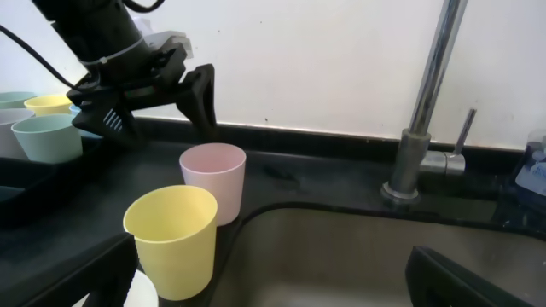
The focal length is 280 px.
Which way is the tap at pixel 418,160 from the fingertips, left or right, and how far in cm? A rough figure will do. 19 cm to the right
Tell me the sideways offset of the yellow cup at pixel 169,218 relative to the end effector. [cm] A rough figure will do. 10 cm to the left
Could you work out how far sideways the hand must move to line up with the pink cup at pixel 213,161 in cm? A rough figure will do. 8 cm to the left
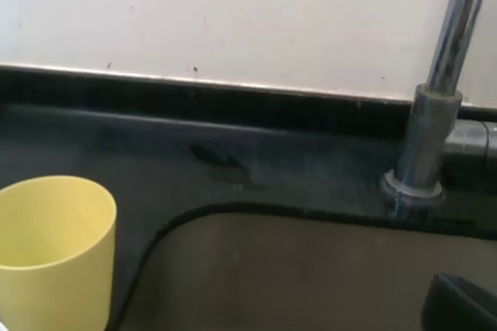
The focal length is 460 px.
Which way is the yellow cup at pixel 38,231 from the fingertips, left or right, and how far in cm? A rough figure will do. 10 cm to the left
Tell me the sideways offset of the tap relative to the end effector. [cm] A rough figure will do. 19 cm to the right
